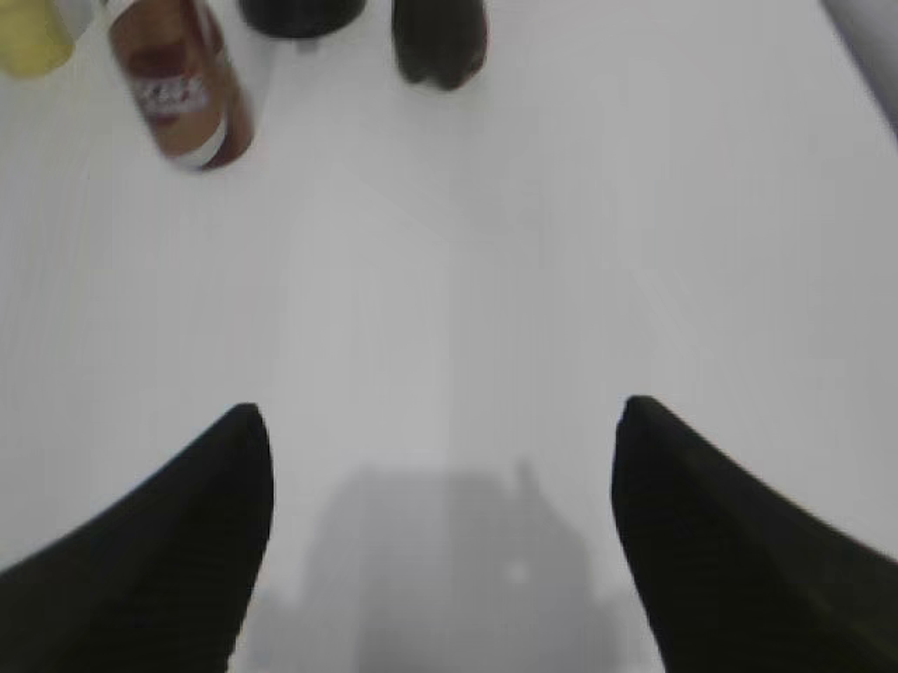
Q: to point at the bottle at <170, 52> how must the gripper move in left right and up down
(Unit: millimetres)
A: 117 millimeters left / 50 millimeters up.
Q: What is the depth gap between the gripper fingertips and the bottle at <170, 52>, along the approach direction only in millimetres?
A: Approx. 232 millimeters.
